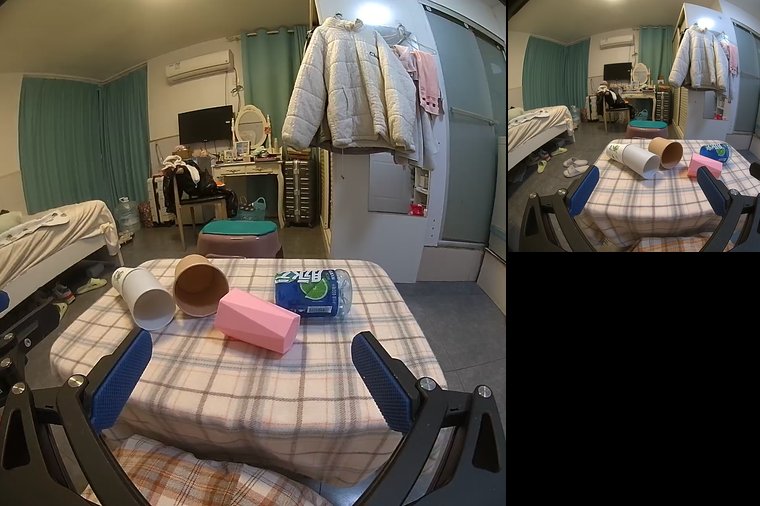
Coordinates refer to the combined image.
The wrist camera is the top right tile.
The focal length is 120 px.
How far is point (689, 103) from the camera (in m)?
1.271
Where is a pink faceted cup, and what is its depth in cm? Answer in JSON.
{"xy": [699, 160], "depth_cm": 29.8}
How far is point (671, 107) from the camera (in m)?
2.547
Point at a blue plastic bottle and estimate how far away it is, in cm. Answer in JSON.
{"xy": [717, 152], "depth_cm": 34.0}
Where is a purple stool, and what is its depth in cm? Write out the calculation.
Pixel: (647, 129)
Endpoints: (626, 129), (667, 129)
Size in the image = 667 - 626 = 41 px
Real size ≈ 32.3 cm
Distance = focal length · real size / size in the image = 120 · 32.3 / 41 = 94.5 cm
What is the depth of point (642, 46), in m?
2.364
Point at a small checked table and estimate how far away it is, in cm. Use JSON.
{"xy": [652, 197], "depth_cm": 25.2}
